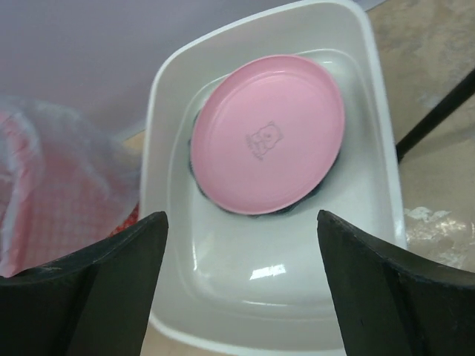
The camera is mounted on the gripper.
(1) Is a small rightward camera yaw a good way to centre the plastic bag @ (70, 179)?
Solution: No.
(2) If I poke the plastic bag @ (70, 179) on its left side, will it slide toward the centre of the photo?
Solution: Yes.
